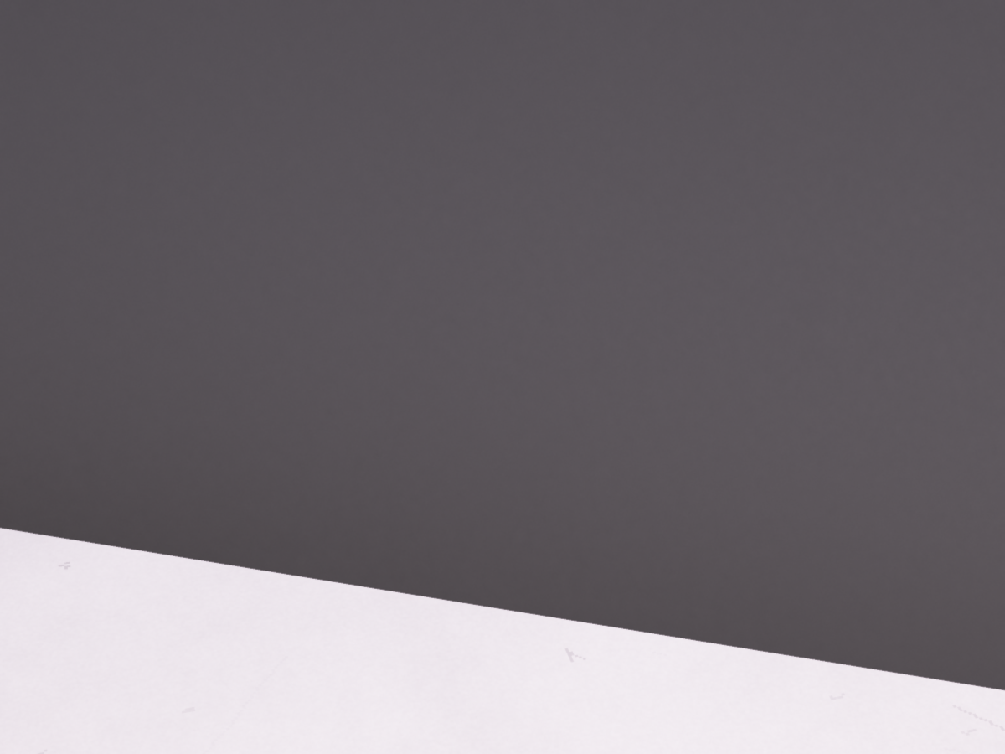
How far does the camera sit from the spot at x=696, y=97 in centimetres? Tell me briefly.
About 21.7cm.

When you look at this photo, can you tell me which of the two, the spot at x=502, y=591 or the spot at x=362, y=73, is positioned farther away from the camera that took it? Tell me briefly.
The spot at x=502, y=591 is deeper.

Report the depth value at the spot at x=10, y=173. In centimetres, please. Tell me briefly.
Estimated at 25.1cm.

